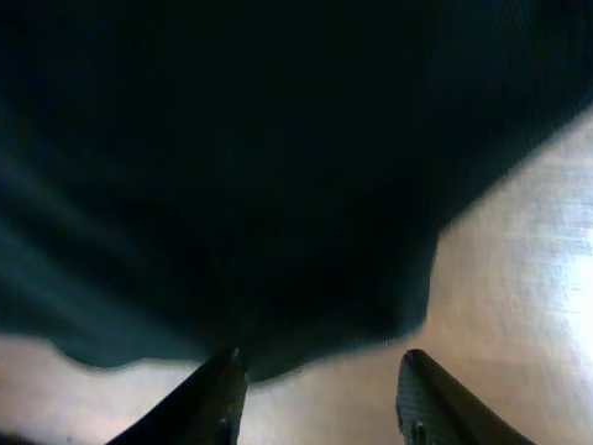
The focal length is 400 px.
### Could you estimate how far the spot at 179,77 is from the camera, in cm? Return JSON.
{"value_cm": 10.6}

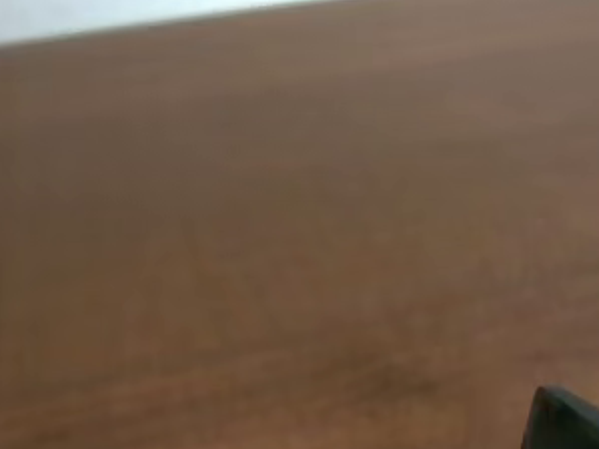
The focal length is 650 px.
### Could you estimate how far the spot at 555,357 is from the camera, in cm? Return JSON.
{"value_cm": 28.8}

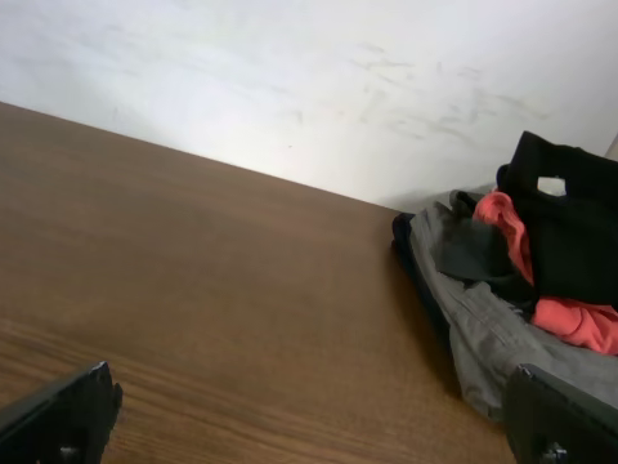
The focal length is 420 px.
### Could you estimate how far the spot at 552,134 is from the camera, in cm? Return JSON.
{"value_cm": 54.8}

